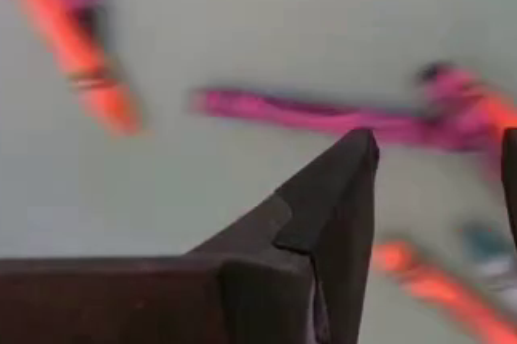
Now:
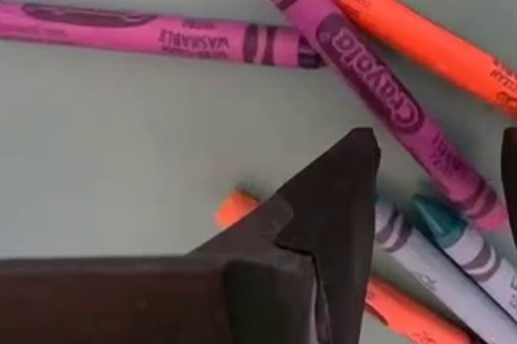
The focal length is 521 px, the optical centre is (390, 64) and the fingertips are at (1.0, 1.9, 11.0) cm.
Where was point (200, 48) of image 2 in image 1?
[386, 134]
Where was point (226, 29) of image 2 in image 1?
[405, 121]
